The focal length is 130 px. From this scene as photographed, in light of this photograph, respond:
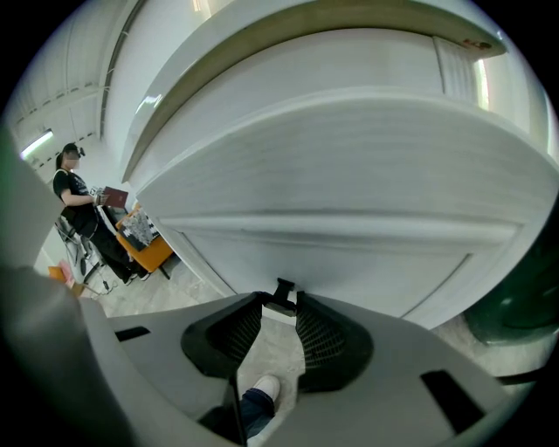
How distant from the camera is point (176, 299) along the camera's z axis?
69.9 centimetres

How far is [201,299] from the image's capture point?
2.236 feet

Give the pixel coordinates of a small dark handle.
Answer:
(283, 296)

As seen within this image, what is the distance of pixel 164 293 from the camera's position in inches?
29.46

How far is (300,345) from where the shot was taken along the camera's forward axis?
0.42m

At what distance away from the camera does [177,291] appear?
75.7 cm

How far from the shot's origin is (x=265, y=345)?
0.45 m
